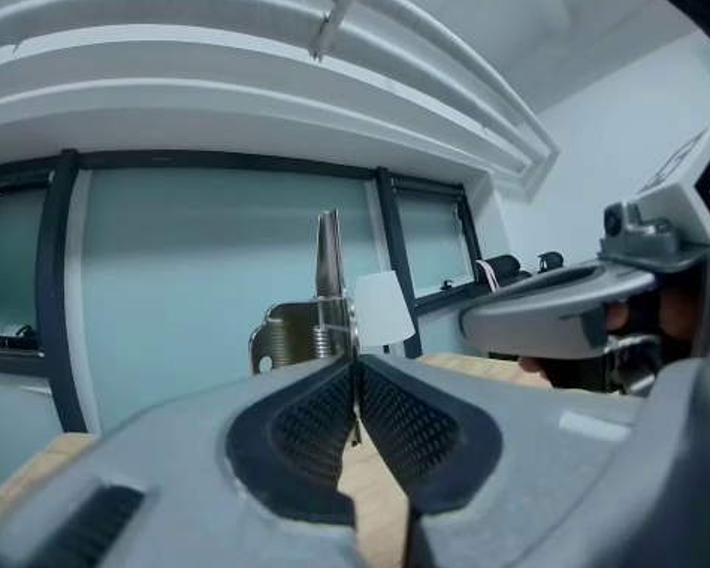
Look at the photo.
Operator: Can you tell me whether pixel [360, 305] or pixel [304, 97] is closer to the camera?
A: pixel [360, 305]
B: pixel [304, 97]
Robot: A: pixel [360, 305]
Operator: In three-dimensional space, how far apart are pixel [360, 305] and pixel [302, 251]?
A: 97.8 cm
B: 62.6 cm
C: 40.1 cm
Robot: B: 62.6 cm
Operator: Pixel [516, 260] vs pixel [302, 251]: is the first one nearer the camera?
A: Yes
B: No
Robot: B: No
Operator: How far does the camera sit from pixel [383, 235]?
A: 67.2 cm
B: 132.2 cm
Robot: B: 132.2 cm
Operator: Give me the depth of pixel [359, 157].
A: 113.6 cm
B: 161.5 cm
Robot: A: 113.6 cm
